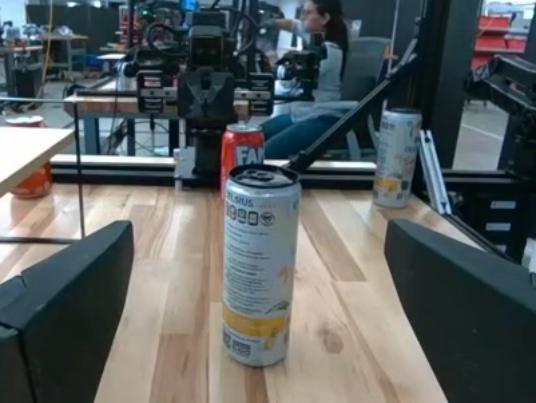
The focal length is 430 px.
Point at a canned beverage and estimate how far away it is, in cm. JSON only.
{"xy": [262, 189], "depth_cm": 31.4}
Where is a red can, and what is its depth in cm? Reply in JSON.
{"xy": [243, 135], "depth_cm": 65.8}
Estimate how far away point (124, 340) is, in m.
0.38
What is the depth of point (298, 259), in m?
0.53
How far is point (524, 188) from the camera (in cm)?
80.0
